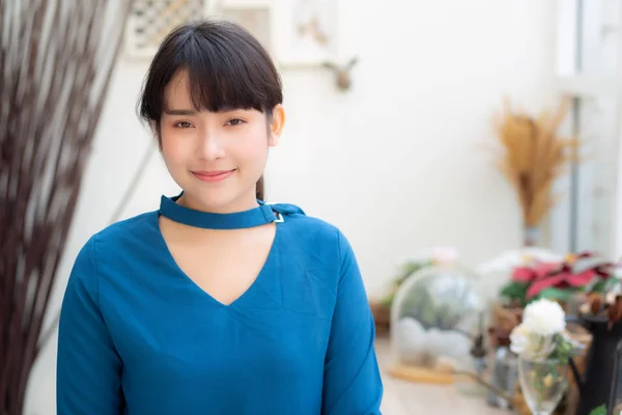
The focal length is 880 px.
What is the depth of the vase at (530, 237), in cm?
292.6
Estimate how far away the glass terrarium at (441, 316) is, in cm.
250.1
